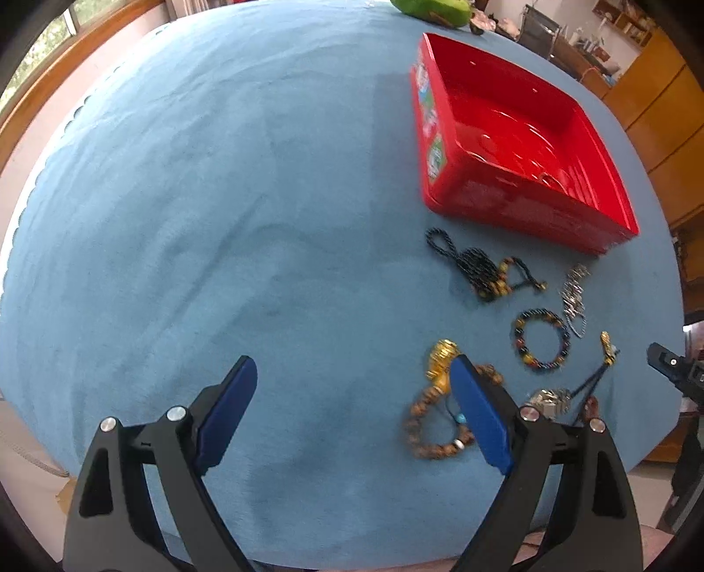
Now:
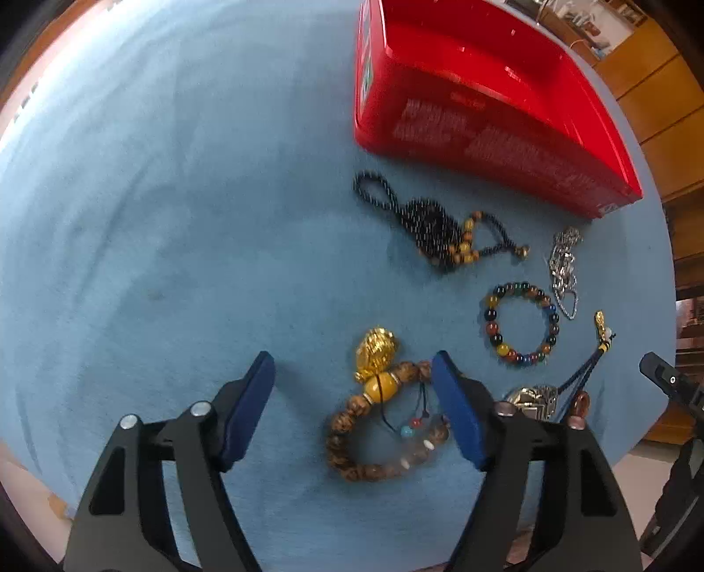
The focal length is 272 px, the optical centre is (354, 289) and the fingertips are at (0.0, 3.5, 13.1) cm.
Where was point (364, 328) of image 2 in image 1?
[434, 340]
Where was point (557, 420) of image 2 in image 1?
[572, 419]
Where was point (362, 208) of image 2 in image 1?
[431, 254]
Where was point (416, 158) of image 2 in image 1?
[467, 216]
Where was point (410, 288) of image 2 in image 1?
[464, 313]
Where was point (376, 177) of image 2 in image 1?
[441, 231]
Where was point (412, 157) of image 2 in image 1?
[464, 216]
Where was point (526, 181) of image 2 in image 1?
[545, 230]
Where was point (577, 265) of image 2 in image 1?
[584, 294]
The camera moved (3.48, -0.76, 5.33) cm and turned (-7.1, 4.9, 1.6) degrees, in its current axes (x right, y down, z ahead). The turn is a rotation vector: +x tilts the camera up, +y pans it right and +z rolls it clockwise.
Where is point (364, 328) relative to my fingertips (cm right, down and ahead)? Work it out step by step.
Same point in image 1: (434, 340)
Lens distortion: too large to triangulate
Depth by eye ≈ 12.9 cm
Right of the camera = (x - centre x) * depth / focal length = (364 - 354) * 12.9 / 272 = 0.5 cm
Down from the camera = (y - centre y) * depth / focal length = (328 - 289) * 12.9 / 272 = 1.8 cm
From the fingertips = (right, down, depth) - fingertips = (0.5, 1.8, 12.9) - (0.0, 3.5, 13.1) = (0.5, -1.7, -0.2) cm
Would the fingertips close on that exact spot? maybe
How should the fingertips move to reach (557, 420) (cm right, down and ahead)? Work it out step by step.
Same point in image 1: (572, 419)
Lens distortion: too large to triangulate
Depth by eye ≈ 14.7 cm
Right of the camera ≈ 15.8 cm
Down from the camera ≈ 10.1 cm
From the fingertips = (right, down, depth) - fingertips = (15.8, 10.1, 14.7) - (0.0, 3.5, 13.1) = (15.8, 6.6, 1.6) cm
Would the fingertips close on that exact spot? no
